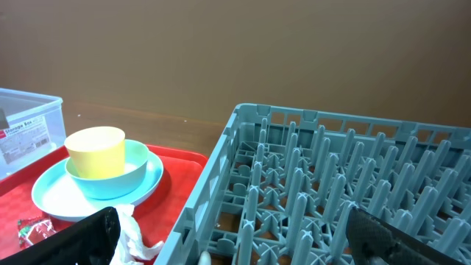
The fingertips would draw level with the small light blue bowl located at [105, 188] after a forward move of 0.19 metres.
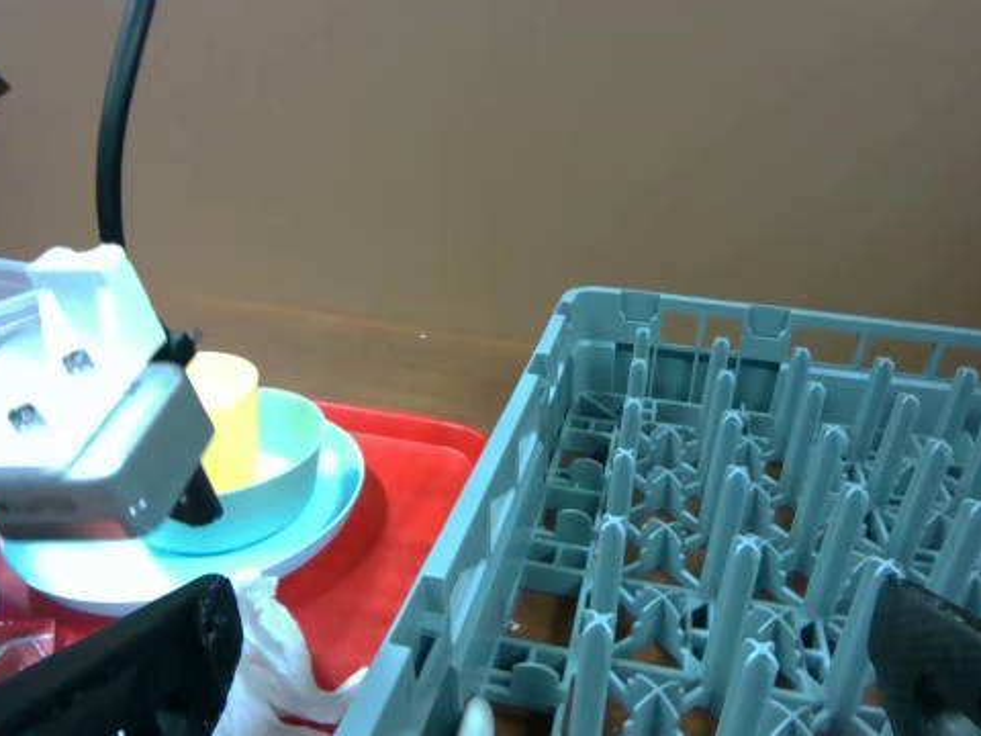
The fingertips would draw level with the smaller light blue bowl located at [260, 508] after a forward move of 0.20 metres.
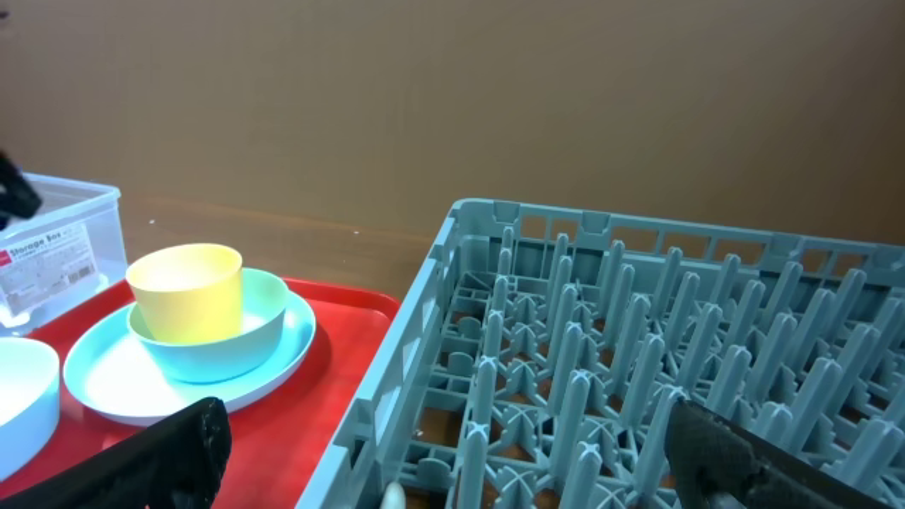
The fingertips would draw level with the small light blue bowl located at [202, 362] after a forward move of 0.19 metres.
